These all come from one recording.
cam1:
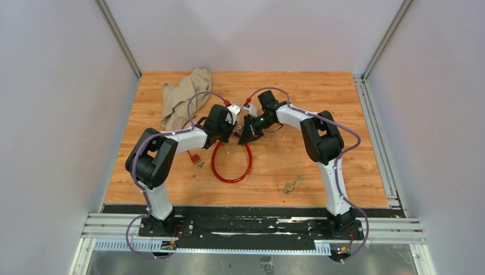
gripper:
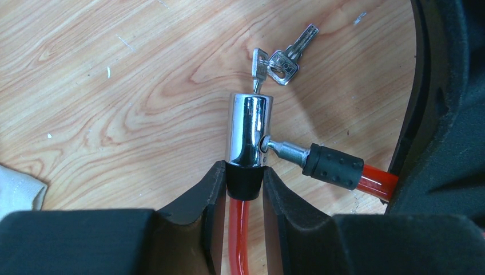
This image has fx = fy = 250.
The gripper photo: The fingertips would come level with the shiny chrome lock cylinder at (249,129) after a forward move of 0.7 cm.
